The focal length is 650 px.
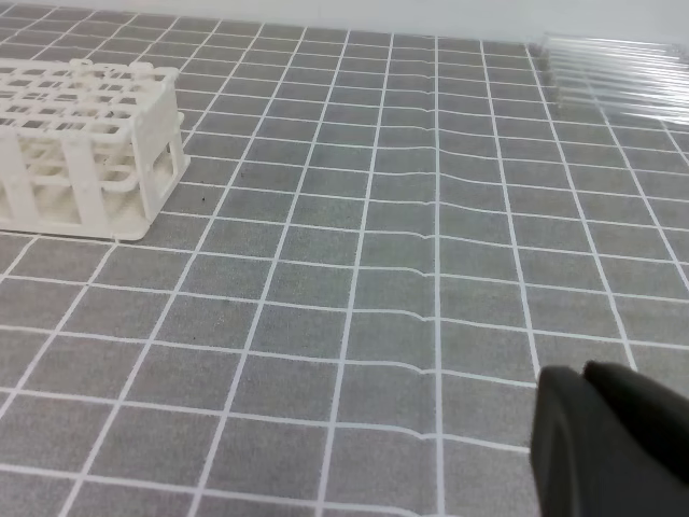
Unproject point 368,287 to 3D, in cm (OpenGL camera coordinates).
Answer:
(2.0, -0.6, -35.8)

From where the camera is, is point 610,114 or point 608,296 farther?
point 610,114

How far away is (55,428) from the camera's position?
277 mm

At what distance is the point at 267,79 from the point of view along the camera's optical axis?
588mm

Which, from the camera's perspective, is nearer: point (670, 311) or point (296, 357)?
point (296, 357)

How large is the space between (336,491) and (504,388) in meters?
0.096

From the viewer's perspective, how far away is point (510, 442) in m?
0.278

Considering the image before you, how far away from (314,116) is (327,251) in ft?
0.613

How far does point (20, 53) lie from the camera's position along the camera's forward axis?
614 mm

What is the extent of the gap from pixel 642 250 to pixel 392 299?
0.533 feet

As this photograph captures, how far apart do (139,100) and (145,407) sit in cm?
19.0

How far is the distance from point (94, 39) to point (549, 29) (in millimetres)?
462

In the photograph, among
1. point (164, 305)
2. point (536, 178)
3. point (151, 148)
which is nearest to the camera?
point (164, 305)

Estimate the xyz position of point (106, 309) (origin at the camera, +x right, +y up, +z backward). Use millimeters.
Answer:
(-116, -17, -337)

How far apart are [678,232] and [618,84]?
24.6 cm

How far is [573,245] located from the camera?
39.7 centimetres

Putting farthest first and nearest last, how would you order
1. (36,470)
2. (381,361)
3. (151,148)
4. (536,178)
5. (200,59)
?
(200,59)
(536,178)
(151,148)
(381,361)
(36,470)

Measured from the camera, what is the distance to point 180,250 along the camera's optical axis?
0.380 metres

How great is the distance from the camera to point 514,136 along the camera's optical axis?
51.2 centimetres

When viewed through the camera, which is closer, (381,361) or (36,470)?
(36,470)

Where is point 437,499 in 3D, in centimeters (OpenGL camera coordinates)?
(4.1, -8.6, -25.5)

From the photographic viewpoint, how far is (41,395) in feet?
0.952

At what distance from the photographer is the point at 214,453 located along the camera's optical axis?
269 millimetres
